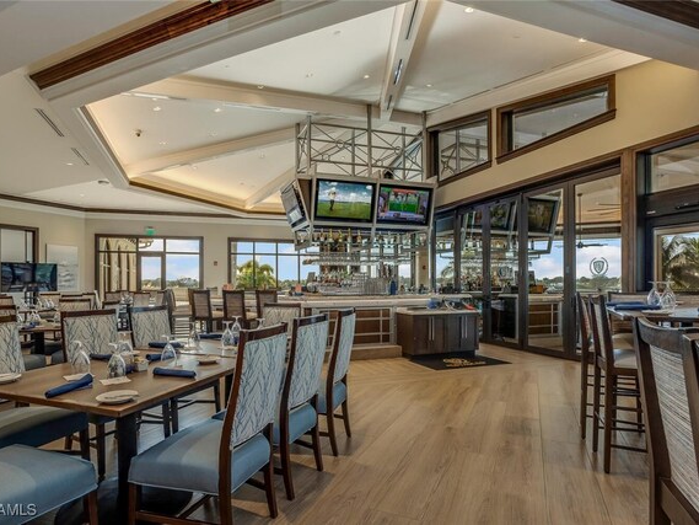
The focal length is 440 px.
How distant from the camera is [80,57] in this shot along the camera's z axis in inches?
175

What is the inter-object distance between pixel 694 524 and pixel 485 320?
299 inches

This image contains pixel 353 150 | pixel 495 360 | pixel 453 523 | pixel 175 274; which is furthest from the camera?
pixel 175 274

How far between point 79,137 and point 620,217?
25.1 ft

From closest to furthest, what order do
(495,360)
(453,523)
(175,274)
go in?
(453,523)
(495,360)
(175,274)

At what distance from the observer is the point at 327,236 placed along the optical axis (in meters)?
8.38

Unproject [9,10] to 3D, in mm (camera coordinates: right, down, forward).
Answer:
(-2461, -1820, 3133)

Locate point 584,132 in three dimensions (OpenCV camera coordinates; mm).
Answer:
(3373, -1873, 6320)

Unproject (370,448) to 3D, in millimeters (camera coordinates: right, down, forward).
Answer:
(160, 1428, 3363)

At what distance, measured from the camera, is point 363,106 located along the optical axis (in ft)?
26.3

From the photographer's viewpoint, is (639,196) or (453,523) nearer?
(453,523)

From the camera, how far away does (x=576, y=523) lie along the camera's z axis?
7.72 ft

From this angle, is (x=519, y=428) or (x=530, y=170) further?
(x=530, y=170)

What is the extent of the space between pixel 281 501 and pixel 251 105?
582 centimetres

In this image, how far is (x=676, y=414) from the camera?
128 centimetres

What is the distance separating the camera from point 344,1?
3.40 metres

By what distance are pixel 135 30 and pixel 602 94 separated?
19.6 feet

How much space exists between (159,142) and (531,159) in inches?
272

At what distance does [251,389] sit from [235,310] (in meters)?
6.20

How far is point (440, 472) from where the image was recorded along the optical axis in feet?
9.66

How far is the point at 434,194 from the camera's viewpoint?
8416 millimetres

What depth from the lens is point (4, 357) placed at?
9.37 feet

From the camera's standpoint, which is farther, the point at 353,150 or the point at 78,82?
the point at 353,150
